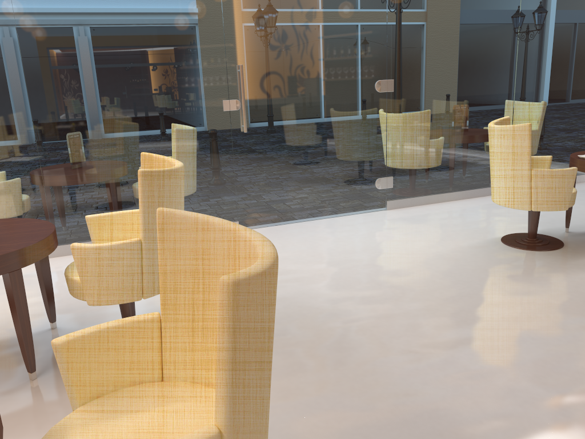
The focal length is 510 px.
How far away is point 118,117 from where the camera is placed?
433cm

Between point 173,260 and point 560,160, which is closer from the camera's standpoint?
point 173,260

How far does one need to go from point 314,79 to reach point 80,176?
7.58ft

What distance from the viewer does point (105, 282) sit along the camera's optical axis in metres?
2.47

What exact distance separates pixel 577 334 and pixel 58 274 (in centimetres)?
362

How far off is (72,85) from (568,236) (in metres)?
4.36

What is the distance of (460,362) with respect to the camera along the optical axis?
8.26 feet

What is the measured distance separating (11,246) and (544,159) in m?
4.02

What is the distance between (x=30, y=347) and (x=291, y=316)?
1.42 m

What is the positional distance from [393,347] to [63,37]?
3473 mm

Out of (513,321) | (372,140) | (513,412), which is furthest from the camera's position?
(372,140)

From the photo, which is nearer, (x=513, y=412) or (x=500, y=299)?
(x=513, y=412)

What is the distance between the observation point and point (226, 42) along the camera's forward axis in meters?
4.50

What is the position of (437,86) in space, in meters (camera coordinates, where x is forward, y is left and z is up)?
(5.34, -1.53, 1.41)

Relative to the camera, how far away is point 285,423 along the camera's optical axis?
2.13 meters

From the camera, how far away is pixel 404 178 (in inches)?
215

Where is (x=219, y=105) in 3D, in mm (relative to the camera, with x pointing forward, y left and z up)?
(4604, 667, 1036)

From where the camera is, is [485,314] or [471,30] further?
[471,30]

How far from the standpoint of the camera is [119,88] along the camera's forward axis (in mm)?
4283

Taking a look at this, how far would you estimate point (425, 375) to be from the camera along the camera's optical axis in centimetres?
242

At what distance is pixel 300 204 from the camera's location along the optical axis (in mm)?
5110

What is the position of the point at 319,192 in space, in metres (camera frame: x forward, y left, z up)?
(5.15, -0.27, 0.27)

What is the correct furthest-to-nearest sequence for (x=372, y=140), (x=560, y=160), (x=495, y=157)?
(x=560, y=160), (x=372, y=140), (x=495, y=157)
